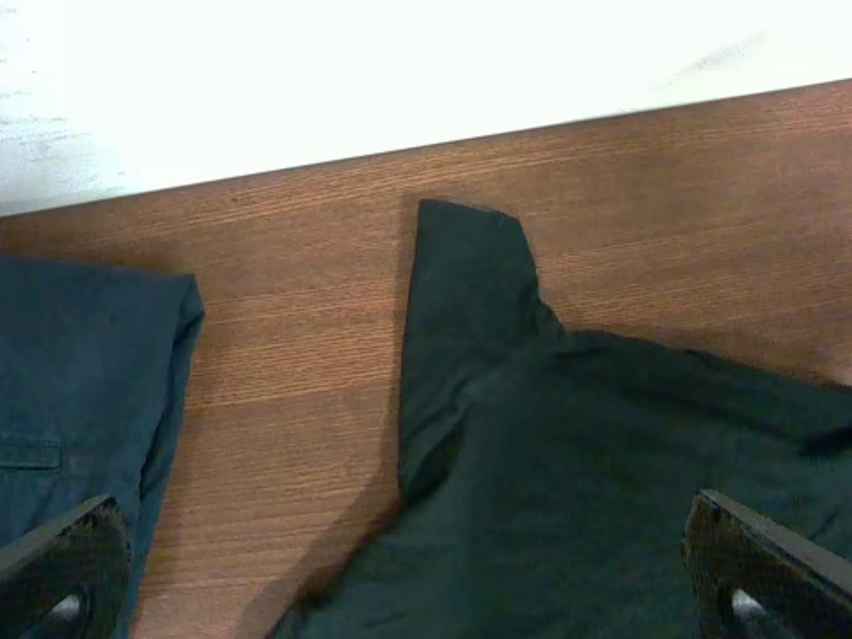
1. Identify whether the blue-grey cloth near 15,357 is left or right of the gripper in the image.
Left
2. Distance from the jaw tips to the blue-grey cloth near 15,357 along the approach axis?
204 mm
